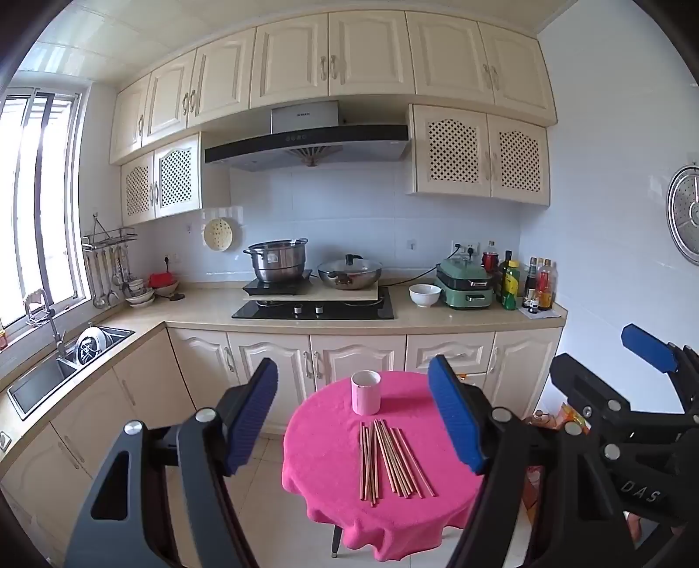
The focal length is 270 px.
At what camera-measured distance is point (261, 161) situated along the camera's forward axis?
3.903ft

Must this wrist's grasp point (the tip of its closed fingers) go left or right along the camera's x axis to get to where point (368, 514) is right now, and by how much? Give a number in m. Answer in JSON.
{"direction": "right", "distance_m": 0.033}

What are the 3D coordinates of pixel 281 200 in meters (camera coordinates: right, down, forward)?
(-0.422, -0.557, 1.519)

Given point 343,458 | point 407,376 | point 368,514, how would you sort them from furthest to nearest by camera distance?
point 407,376 → point 343,458 → point 368,514

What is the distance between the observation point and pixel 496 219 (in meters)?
1.468

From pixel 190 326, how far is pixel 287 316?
1.672 ft

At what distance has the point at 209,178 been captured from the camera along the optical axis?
4.128 ft

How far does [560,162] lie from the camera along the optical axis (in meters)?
0.928

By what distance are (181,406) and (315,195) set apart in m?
1.478

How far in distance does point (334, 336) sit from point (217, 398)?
82.2 centimetres

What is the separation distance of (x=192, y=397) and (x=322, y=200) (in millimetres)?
1418

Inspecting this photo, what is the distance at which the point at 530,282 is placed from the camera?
1153mm

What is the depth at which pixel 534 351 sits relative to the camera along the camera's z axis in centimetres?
108.3

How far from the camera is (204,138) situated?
1144 mm

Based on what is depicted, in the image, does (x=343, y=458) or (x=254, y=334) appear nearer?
(x=343, y=458)

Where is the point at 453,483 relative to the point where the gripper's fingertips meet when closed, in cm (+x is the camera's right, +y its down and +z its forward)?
(22.5, 38.5, 32.3)

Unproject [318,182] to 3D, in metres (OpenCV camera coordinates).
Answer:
(-0.195, -0.648, 1.475)

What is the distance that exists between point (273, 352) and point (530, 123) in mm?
1757

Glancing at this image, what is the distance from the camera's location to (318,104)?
99.4 centimetres

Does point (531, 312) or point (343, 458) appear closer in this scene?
point (343, 458)

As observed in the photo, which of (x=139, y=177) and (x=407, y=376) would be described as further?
(x=139, y=177)

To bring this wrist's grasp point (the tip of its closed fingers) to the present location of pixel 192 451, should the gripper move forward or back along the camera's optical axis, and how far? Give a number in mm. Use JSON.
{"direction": "back", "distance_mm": 69}

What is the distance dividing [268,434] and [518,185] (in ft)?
6.355

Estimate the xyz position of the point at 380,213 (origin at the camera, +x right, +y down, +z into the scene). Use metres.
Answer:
(0.169, -0.463, 1.511)

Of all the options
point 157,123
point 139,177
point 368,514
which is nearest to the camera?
point 368,514

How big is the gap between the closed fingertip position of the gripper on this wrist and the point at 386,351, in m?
1.024

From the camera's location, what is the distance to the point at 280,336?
1136 millimetres
